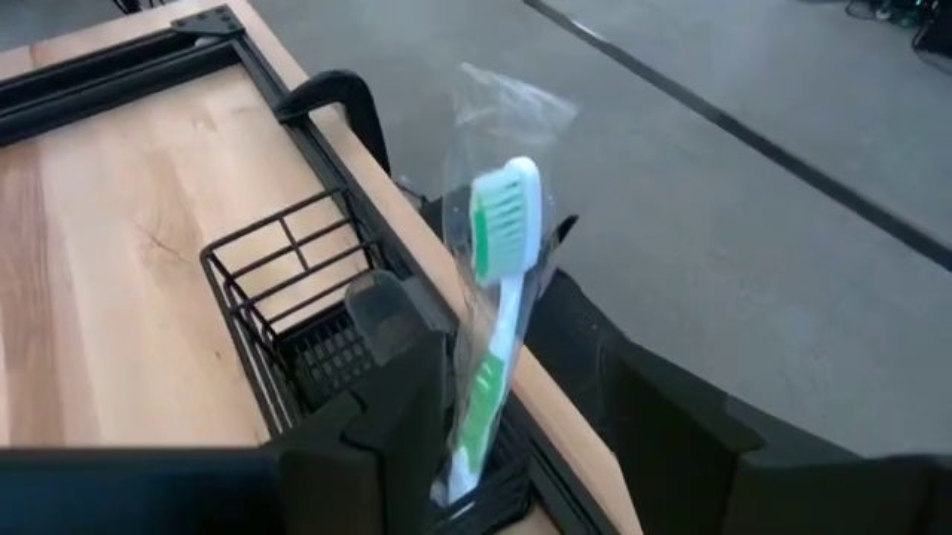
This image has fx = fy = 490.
Q: How far does the brush at x=506, y=314 sit from the gripper fingertips? A rough figure will do. Spell it out.
A: three centimetres
